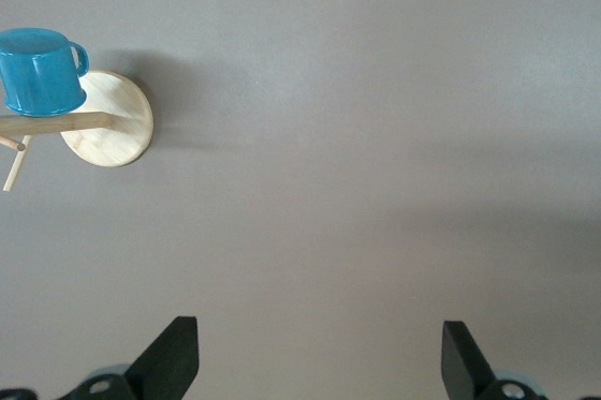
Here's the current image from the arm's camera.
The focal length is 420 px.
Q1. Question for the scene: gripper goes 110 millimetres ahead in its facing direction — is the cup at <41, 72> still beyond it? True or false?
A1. true

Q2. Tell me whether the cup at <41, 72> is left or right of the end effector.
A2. left

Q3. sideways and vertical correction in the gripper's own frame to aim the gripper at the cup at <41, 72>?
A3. 296 millimetres left, 155 millimetres up

